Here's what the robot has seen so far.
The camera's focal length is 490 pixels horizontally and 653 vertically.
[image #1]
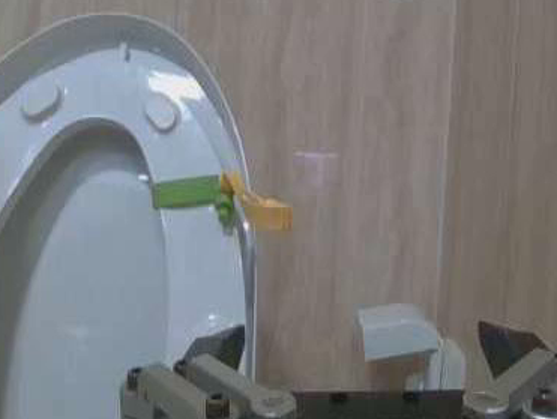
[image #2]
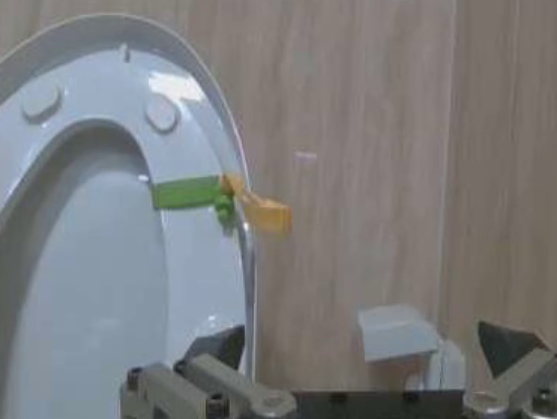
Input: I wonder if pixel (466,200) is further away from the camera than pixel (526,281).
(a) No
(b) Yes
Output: (b) Yes
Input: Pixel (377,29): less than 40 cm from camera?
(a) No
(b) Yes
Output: (a) No
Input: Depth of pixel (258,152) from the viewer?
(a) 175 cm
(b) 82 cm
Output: (b) 82 cm
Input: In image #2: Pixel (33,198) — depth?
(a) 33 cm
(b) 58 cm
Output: (b) 58 cm
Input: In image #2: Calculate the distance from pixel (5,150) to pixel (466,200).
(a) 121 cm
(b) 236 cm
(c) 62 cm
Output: (c) 62 cm
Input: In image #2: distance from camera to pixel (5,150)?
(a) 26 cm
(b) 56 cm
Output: (b) 56 cm
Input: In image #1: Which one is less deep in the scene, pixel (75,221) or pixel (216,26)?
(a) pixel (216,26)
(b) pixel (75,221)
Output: (b) pixel (75,221)
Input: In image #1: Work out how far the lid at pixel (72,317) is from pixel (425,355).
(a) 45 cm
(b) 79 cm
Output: (a) 45 cm
